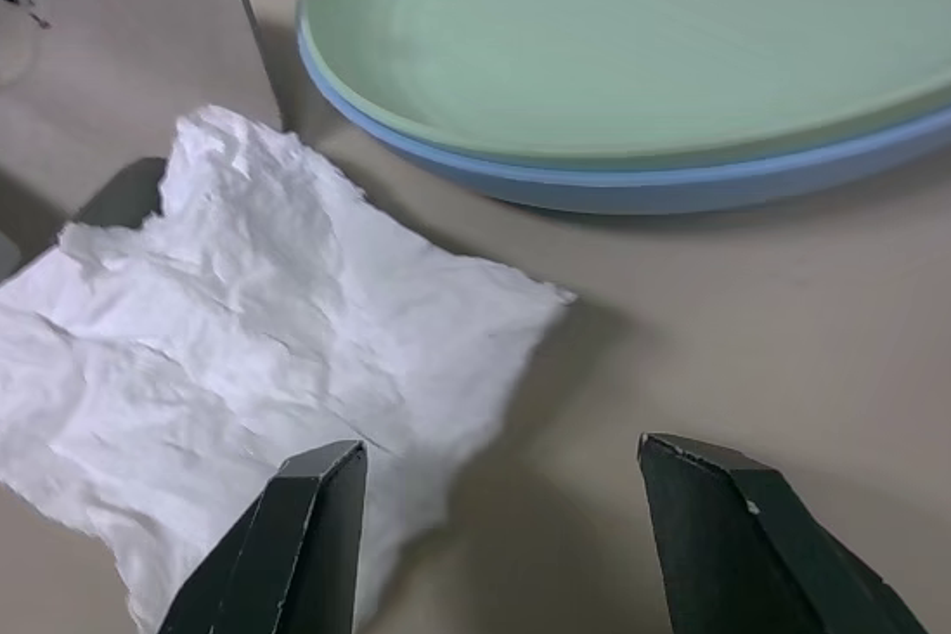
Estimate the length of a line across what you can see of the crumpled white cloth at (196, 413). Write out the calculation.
Real size ≈ 9.5 cm
Edges: (111, 552), (343, 176)
Size in pixels = sqrt((343 - 111)^2 + (552 - 176)^2) = 442 px
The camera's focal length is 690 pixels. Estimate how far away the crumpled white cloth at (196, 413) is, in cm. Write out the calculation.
Depth = focal length * real size / size in pixels = 690 * 9.5 / 442 = 14.8 cm
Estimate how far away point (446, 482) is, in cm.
12.3
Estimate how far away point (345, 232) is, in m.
0.15
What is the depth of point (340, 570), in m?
0.08
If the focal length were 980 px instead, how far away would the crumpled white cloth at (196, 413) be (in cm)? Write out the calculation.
Depth = focal length * real size / size in pixels = 980 * 9.5 / 442 = 21.1 cm
